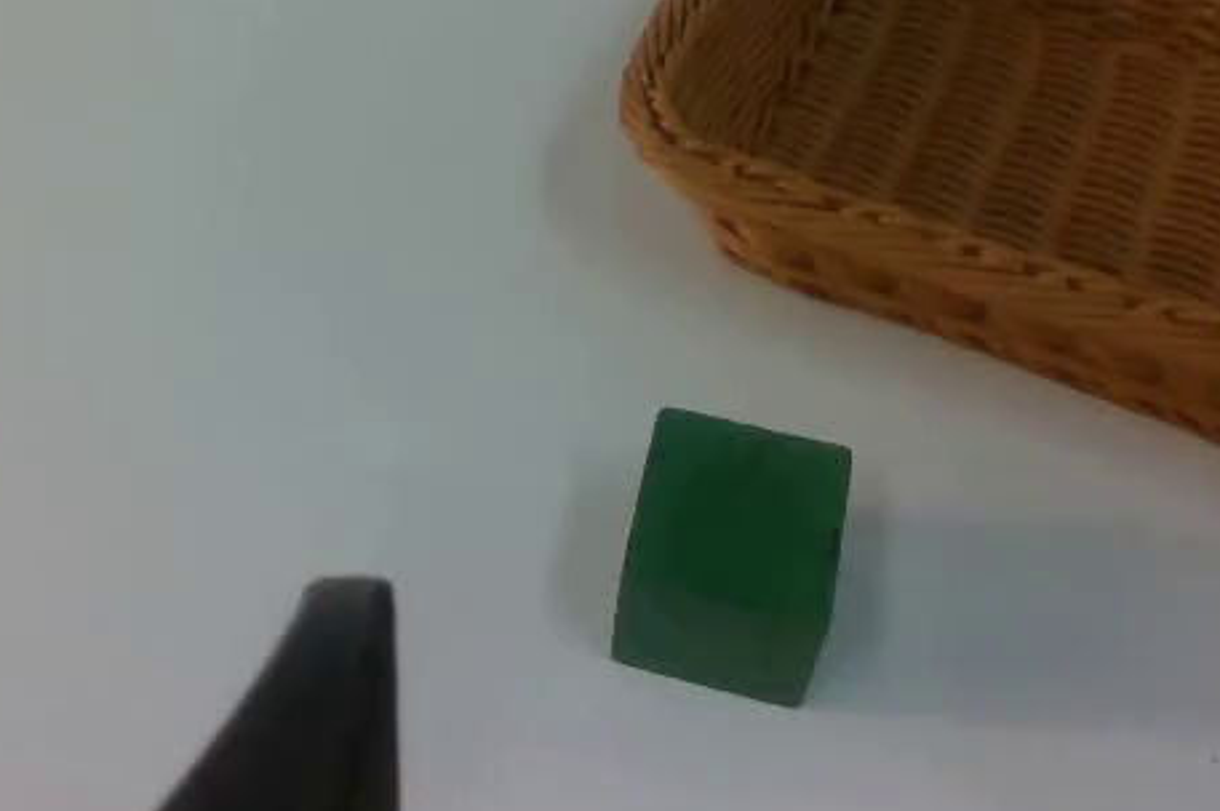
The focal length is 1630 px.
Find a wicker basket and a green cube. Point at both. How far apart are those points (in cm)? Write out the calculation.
Wicker basket: at (954, 73), depth ≈ 53.3 cm
Green cube: at (730, 574), depth ≈ 37.7 cm
Offset in the image plane ≈ 16.5 cm
Depth offset = 53.3 − 37.7 = 15.6 cm
Distance = √(offset in the image plane² + depth offset²) = √(16.5² + 15.6²) = 22.7 cm
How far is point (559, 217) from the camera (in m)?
0.510
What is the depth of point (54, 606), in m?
0.428
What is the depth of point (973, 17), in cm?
55.0
